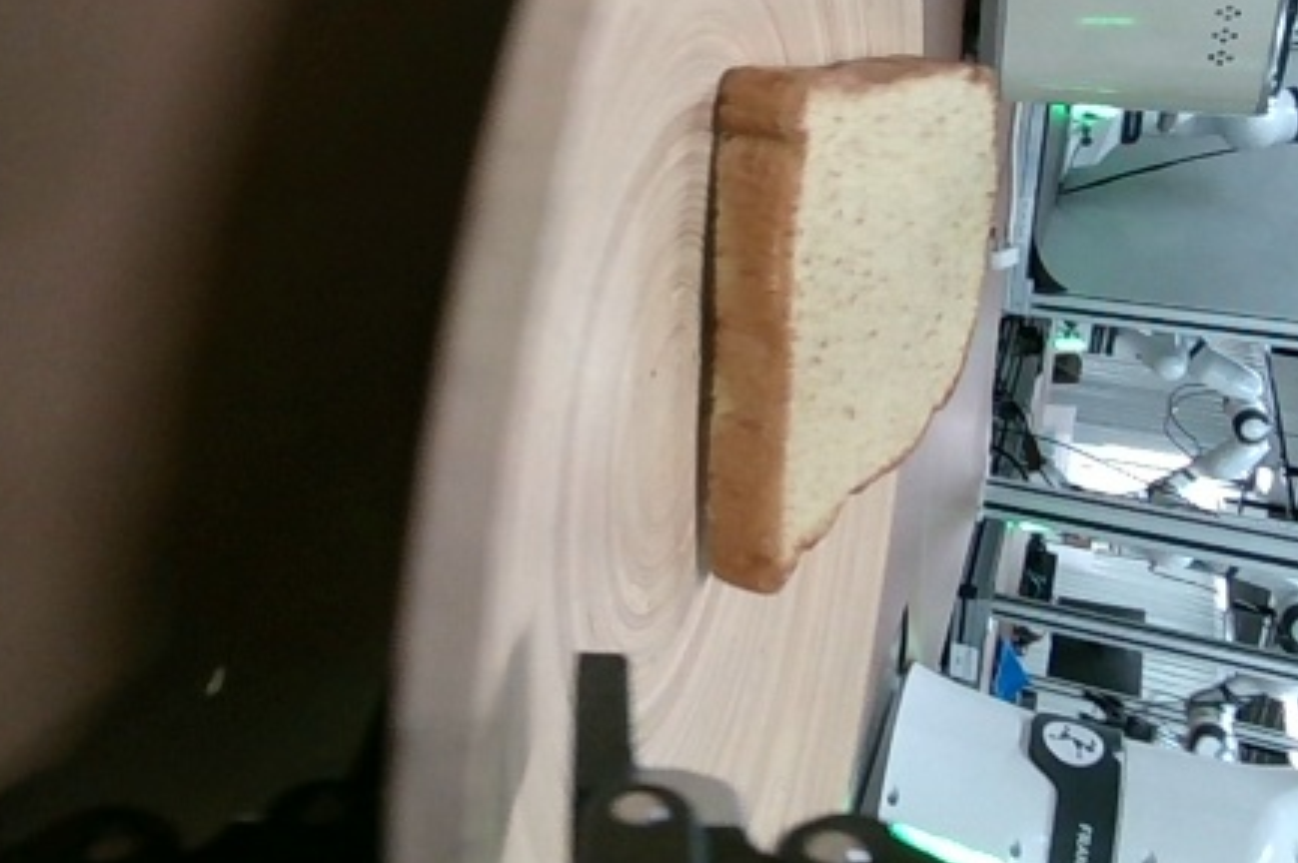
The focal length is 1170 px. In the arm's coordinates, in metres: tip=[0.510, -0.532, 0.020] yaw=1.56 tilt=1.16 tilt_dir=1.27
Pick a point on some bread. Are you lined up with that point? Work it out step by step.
Bread: at (855, 172)
Spot straight below the gripper: (515, 721)
Offset right in the image ~ 0.114 m
Offset up in the image ~ 0.053 m
Image right, in the arm's axes = (cos(yaw), sin(yaw)) = (cos(1.56), sin(1.56)) = (0.011, 1.000)
Image up, in the arm's axes = (-sin(yaw), cos(yaw)) = (-1.000, 0.011)
Move = offset right * image right + offset up * image up = 0.114 * (0.011, 1.000) + 0.053 * (-1.000, 0.011) = (-0.052, 0.115) m
New position = tip + move = (0.510, -0.532) + (-0.052, 0.115) = (0.458, -0.417) m
Distance to move = sqrt((-0.052)**2 + 0.115**2) = 0.126 m
Lined up (within 0.02 m)? 0.126 >= 0.02, so no
